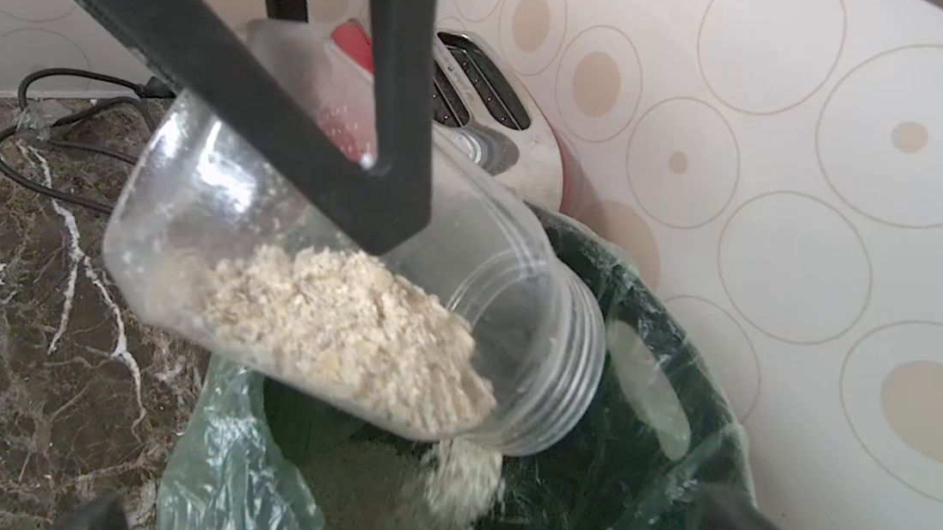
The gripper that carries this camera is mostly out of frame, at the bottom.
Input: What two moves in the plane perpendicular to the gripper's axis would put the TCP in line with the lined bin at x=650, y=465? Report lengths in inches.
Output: right: 4.2, down: 5.2
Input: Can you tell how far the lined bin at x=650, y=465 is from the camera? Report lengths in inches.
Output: 10.3
